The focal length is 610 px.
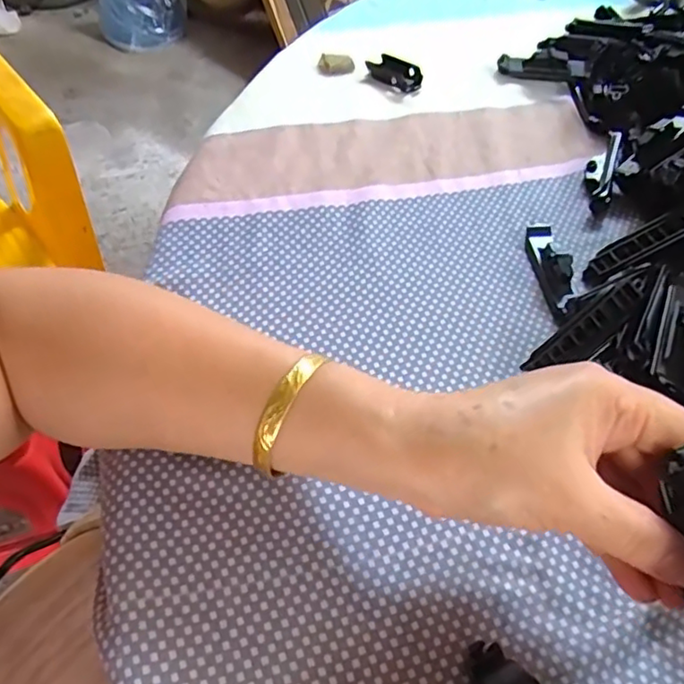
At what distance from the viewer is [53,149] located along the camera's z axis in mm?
804

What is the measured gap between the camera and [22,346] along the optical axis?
0.864 feet

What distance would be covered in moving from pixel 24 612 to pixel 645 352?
1.075 ft

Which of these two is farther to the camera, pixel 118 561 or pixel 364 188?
pixel 364 188

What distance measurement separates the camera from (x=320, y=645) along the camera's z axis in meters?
0.239

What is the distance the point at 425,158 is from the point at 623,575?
0.978 feet

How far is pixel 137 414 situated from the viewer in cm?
25.3

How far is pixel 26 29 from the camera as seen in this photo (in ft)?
7.165

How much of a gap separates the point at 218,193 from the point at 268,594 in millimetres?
247

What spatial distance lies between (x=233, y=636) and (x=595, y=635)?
14.6 cm

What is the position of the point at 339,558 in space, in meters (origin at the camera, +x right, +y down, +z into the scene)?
(-0.001, 0.092, 0.259)

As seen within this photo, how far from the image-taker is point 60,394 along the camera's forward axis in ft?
0.855

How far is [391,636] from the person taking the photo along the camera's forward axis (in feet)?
0.799

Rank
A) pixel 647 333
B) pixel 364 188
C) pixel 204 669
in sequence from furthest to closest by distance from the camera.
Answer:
pixel 364 188 > pixel 647 333 > pixel 204 669

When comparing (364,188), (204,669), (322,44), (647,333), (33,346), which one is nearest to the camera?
(204,669)

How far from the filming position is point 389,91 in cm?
47.8

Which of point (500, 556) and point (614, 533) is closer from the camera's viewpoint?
point (614, 533)

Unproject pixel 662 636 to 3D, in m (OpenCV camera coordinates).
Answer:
(0.132, 0.121, 0.250)

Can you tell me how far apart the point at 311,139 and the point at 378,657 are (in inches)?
12.90

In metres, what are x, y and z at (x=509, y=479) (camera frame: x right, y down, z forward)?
(0.055, 0.045, 0.198)

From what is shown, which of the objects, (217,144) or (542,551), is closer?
(542,551)

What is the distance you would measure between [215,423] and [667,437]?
169 millimetres

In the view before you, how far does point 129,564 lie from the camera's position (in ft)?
0.825
